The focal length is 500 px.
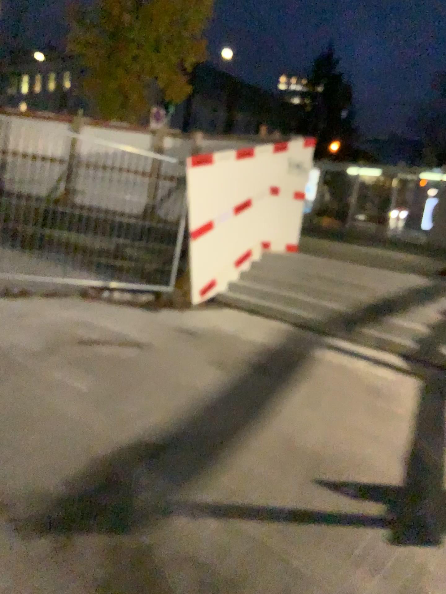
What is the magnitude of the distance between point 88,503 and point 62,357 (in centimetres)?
203

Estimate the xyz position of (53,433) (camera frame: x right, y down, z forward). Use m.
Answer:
(-0.97, 0.83, 2.89)

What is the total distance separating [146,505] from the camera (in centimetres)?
237

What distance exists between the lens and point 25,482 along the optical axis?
243cm

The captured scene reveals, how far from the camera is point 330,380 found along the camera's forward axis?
4.73 meters

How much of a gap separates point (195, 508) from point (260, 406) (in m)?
1.44

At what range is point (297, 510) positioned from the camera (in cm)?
249

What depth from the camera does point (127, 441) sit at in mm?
2924

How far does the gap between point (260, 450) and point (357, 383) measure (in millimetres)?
1999

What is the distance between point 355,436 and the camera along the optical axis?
3.49 m

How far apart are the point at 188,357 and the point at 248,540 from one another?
2543mm

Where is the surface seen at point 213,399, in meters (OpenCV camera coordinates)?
(-0.06, 0.80, 3.70)

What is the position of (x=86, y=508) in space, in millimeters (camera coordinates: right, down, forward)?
(-624, 998, 2301)

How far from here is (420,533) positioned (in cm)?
246

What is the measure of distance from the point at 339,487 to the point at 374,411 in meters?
1.40

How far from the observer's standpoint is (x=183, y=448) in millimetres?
2947

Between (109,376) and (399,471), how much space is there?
2.17m

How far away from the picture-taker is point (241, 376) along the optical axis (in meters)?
4.39
